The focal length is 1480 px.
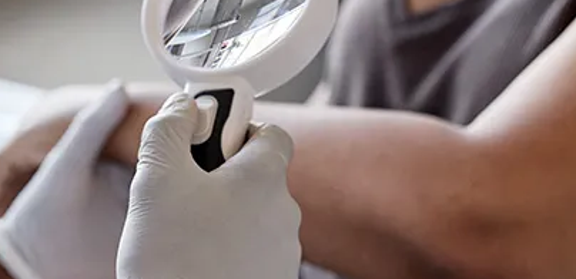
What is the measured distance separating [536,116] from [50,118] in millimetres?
402

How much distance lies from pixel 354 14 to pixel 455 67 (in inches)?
6.1

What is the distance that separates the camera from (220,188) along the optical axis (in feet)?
2.88

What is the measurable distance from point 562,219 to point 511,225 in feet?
0.12

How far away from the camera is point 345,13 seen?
140 centimetres

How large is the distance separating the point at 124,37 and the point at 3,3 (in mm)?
364

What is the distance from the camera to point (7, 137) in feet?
4.54

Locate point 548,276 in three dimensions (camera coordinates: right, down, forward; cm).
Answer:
(18, 10, 107)

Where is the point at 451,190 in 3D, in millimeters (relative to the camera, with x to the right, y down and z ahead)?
(114, 35, 1051)

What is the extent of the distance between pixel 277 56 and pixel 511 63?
323 mm

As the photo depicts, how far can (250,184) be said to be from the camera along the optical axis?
2.93ft

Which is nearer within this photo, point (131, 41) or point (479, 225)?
point (479, 225)

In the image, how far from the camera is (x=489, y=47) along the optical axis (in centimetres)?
121

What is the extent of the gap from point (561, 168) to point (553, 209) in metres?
0.03

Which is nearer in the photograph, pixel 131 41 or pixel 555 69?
pixel 555 69

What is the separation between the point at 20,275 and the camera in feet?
3.82

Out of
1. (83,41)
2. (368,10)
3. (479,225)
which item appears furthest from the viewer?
(83,41)

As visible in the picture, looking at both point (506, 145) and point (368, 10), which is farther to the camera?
point (368, 10)

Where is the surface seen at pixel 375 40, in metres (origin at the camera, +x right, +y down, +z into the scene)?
(0.08, -0.09, 1.32)

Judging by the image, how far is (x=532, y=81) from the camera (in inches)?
42.4

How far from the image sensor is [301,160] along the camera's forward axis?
1126 mm

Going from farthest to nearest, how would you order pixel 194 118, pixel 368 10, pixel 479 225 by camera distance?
pixel 368 10 → pixel 479 225 → pixel 194 118

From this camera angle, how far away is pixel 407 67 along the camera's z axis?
4.23 feet
